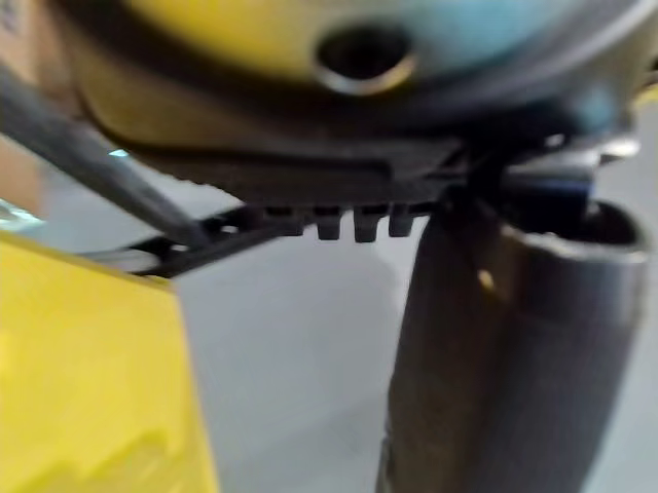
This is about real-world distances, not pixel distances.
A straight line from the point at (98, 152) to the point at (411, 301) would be 16.9 cm long.
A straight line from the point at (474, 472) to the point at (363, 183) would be 6.1 cm long.
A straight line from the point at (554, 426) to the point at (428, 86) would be 5.8 cm long.
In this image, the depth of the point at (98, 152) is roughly 15.0 cm.
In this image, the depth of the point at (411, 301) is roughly 6.8 cm.
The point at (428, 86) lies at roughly 4.5 cm from the camera.
